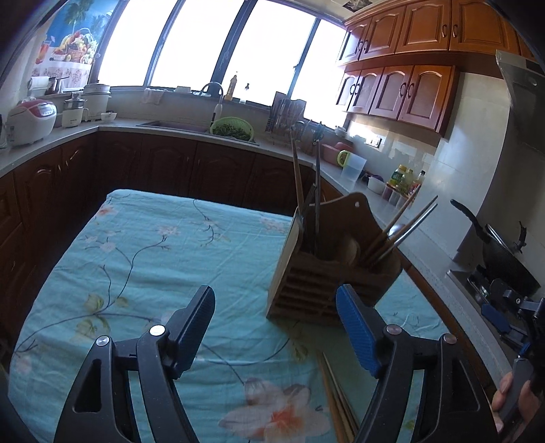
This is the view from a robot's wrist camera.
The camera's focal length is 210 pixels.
| the spot at pixel (269, 179) camera range | 1263 mm |
| the spot at pixel (147, 82) camera range | 1216 mm |
| the spot at pixel (138, 228) camera range | 327 mm |
| the spot at pixel (144, 247) camera range | 297 mm |
| the spot at pixel (215, 254) camera range | 346 mm |
| the spot at pixel (126, 160) camera range | 973 mm |
